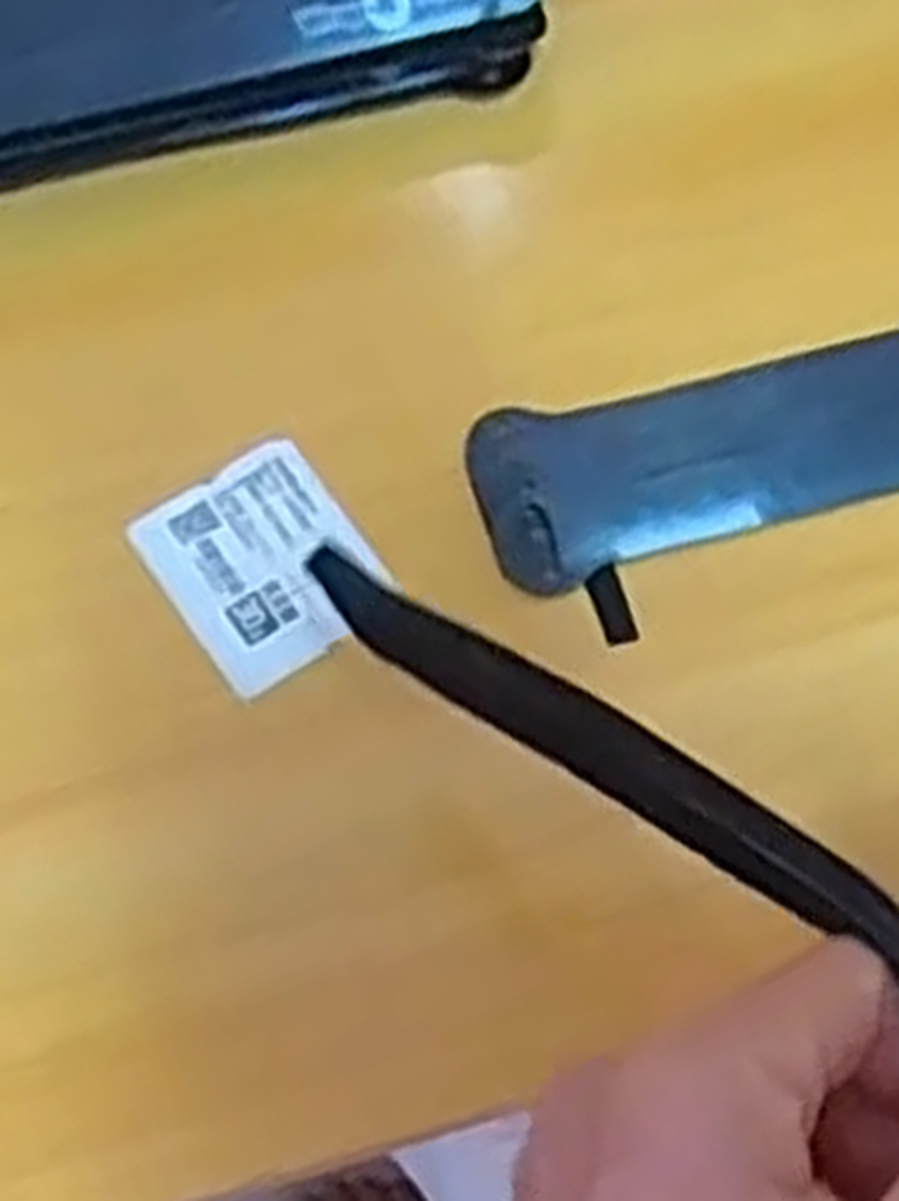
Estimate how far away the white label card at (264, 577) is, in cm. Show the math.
Edges: (203, 481), (326, 655)
Actual size ≈ 5.5 cm
Apparent size = √((326 − 203)² + (655 − 481)²) = 213 px
Focal length ≈ 1760 px
Depth = focal length × actual size ÷ apparent size = 1760 × 5.5 ÷ 213 = 45.4 cm
